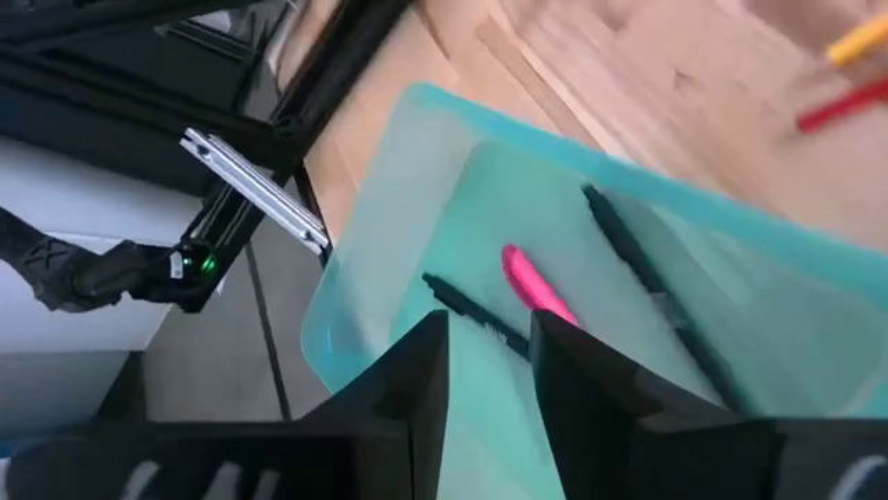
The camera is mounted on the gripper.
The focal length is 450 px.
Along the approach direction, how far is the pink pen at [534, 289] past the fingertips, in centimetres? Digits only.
14

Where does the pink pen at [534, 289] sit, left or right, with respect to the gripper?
right

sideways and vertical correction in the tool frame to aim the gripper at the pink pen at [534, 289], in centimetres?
right 4, down 5

